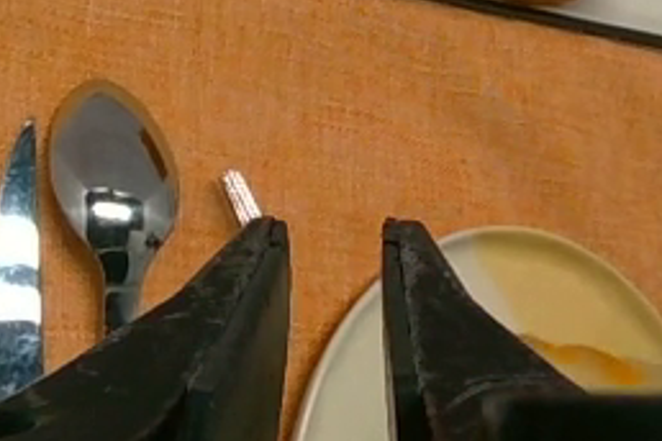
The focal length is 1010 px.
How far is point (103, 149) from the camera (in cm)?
32.4
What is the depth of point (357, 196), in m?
0.38
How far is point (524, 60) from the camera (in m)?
0.43
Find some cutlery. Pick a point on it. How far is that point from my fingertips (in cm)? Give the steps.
Where the fingertips would meet: at (334, 240), depth: about 14.9 cm
Cutlery: at (114, 170), depth: about 32.4 cm
Forward = object depth - fingertip depth = 32.4 - 14.9 = 17.5 cm
Right of the fingertips: about -7.7 cm
Down from the fingertips: about -0.3 cm
Total distance = sqrt(forward^2 + right^2 + down^2) = sqrt(17.5^2 + (-7.7)^2 + (-0.3)^2) = 19.1 cm
